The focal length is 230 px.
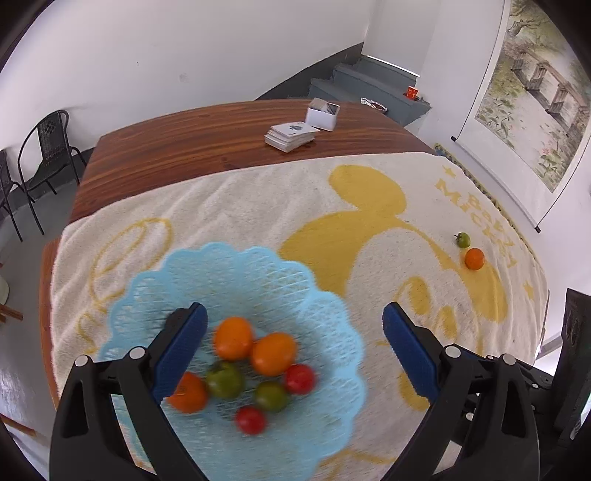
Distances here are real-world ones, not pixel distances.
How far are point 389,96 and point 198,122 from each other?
4.544 feet

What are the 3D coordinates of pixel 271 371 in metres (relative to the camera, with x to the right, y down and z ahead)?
(-0.018, 0.104, 0.164)

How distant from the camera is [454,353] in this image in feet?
0.202

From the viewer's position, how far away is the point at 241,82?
145.7cm

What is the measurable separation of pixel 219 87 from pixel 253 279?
5.962ft

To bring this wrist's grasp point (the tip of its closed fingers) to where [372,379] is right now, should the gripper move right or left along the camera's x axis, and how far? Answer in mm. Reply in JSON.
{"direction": "right", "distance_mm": 81}

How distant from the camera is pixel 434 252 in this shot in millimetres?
315

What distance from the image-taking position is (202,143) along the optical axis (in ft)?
1.352

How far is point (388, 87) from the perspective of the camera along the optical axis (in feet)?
4.034

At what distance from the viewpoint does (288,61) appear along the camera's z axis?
144.8 centimetres

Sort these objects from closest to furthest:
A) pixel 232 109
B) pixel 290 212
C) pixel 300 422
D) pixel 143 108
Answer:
pixel 300 422 → pixel 290 212 → pixel 232 109 → pixel 143 108

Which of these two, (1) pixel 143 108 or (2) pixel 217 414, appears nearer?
(2) pixel 217 414

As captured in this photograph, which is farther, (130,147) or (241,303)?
(130,147)

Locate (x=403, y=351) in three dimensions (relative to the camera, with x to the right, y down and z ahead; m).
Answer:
(0.049, 0.048, 0.085)

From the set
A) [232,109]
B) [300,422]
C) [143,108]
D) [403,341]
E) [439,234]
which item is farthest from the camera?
[143,108]

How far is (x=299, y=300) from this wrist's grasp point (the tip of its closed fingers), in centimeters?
7.6

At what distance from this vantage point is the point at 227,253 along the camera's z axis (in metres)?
0.204

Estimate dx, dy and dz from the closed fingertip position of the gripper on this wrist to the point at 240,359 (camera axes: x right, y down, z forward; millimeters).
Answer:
(-45, 64, 41)

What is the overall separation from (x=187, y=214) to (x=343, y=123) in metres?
0.519

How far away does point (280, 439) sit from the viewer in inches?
5.42

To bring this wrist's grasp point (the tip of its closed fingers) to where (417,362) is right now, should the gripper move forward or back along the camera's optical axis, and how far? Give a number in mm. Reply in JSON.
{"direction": "back", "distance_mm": 59}

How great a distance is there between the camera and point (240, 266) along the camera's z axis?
209mm

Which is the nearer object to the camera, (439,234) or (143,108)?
(439,234)

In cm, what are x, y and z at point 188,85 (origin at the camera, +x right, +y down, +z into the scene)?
(-79.5, -119.3, 128.2)

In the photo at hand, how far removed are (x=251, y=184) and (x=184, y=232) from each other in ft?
0.426

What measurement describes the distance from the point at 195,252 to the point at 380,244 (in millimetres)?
240

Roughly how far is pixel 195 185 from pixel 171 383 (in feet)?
1.001
